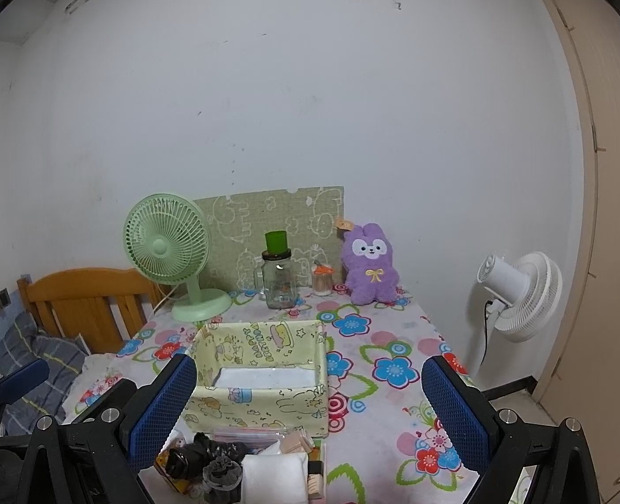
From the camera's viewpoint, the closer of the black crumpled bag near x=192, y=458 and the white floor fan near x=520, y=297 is the black crumpled bag.
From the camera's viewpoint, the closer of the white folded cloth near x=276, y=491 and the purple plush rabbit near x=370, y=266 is the white folded cloth.
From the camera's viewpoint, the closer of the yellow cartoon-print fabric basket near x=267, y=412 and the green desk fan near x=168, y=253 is the yellow cartoon-print fabric basket.
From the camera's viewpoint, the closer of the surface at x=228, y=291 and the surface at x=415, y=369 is the surface at x=415, y=369.
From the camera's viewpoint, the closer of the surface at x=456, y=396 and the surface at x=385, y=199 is the surface at x=456, y=396.
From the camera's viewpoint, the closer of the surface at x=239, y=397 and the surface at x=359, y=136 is the surface at x=239, y=397.
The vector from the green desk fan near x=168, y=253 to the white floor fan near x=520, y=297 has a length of 928 mm.
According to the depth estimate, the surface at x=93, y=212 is 707 mm from the camera.
